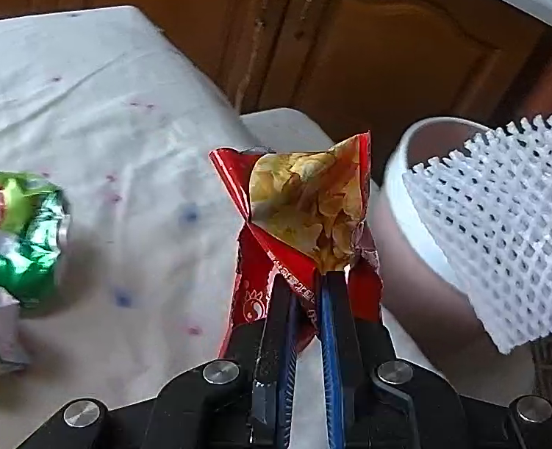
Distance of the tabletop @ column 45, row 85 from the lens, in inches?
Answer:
12.9 in
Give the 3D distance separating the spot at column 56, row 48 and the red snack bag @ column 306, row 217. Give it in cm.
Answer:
35.0 cm
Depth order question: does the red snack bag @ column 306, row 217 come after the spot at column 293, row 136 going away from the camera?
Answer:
no
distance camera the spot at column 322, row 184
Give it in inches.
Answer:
4.7 in
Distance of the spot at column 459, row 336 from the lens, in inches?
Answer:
14.5 in
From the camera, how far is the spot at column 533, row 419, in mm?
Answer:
64 mm
